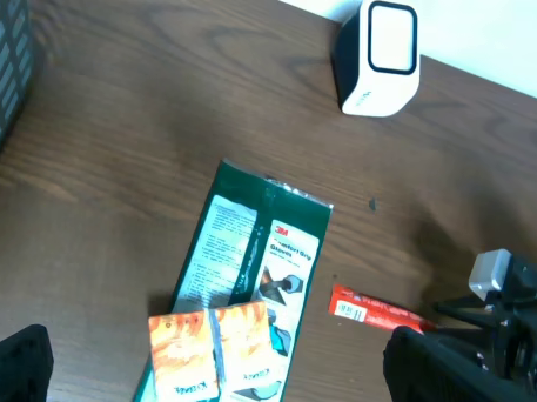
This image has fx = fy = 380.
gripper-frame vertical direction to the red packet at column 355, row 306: down
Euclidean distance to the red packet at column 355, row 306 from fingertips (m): 0.376
